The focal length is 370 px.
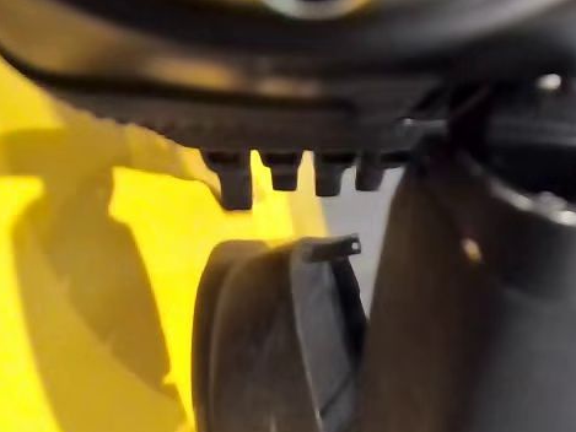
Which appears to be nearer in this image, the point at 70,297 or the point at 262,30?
the point at 262,30

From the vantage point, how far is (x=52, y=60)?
0.05 meters

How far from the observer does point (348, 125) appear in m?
0.06

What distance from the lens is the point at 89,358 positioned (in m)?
0.09

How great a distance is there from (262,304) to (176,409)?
4.1 cm

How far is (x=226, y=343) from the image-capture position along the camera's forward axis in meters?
0.13

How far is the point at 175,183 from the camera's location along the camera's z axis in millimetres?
143

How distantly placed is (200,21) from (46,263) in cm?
7.1

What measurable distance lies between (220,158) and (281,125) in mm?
42

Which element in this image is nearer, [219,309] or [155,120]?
[155,120]

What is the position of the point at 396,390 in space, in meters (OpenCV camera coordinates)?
(0.018, 0.029, 0.060)

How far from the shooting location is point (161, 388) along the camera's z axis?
4.46 inches

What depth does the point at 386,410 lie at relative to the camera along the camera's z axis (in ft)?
0.21

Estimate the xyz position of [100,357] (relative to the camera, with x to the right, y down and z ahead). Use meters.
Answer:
(-0.047, 0.036, 0.095)

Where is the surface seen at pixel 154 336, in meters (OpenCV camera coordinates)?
(-0.041, 0.037, 0.115)

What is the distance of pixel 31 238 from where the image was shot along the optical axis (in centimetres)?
8.4

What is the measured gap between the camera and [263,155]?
10.5 cm

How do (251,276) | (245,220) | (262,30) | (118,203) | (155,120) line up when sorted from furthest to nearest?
1. (245,220)
2. (251,276)
3. (118,203)
4. (155,120)
5. (262,30)

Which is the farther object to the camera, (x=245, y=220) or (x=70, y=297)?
(x=245, y=220)

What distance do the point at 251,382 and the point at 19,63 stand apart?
0.11 metres

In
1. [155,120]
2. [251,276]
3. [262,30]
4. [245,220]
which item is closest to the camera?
[262,30]

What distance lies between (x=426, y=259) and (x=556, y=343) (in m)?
0.02
